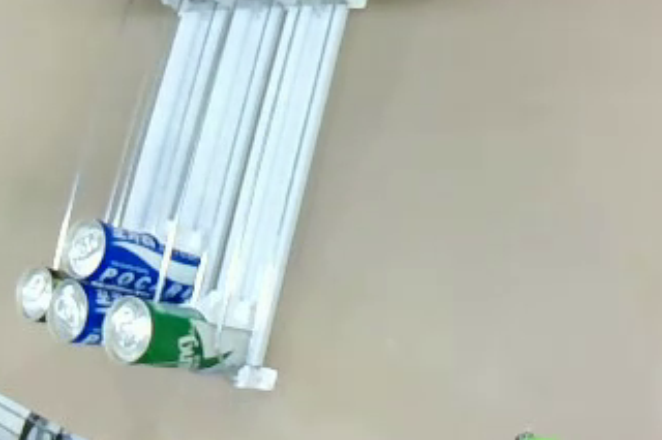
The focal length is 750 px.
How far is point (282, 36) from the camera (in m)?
0.721
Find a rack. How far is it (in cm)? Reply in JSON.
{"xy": [226, 124], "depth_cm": 73.2}
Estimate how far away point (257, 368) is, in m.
0.645
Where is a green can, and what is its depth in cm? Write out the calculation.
Pixel: (158, 335)
Edge pixels: (172, 366), (179, 306)
Size in pixels = √((179 − 172)² + (366 − 306)²) = 60 px
Actual size ≈ 4.7 cm
Distance = focal length × actual size / size in pixels = 750 × 4.7 / 60 = 58.8 cm
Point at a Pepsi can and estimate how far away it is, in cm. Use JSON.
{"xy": [106, 255], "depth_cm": 59.4}
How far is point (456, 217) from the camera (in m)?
0.593
